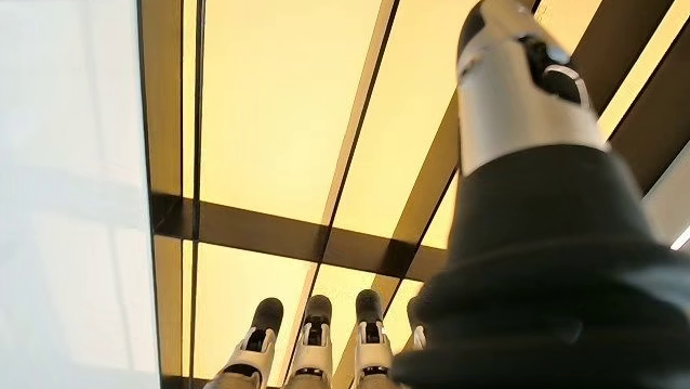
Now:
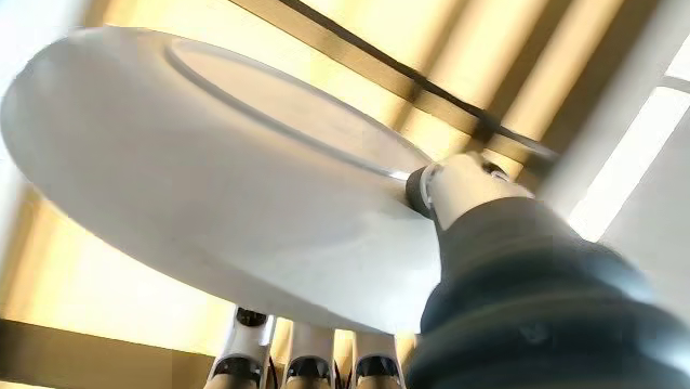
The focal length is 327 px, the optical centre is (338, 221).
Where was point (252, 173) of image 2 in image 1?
out of view
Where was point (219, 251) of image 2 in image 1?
out of view
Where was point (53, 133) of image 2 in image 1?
out of view
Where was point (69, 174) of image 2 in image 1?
out of view
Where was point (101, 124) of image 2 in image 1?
out of view
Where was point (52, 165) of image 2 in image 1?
out of view
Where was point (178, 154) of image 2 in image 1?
out of view
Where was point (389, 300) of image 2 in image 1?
out of view
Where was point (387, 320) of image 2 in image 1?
out of view
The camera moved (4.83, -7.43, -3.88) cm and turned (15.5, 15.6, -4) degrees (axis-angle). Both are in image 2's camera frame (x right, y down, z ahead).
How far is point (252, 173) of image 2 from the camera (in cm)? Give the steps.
Match in image 1: out of view, so can't triangulate
Estimated depth ≈ 8.1 cm
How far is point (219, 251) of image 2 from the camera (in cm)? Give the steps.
Match in image 1: out of view, so can't triangulate
Estimated depth ≈ 7.8 cm
